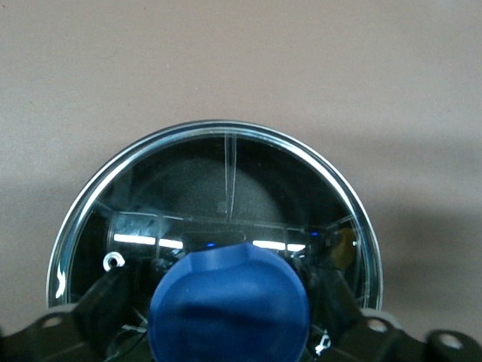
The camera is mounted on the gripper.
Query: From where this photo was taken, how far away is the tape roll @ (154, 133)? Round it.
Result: I can't tell, because I don't see any tape roll.
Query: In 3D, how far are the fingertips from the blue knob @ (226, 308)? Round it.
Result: 4 cm
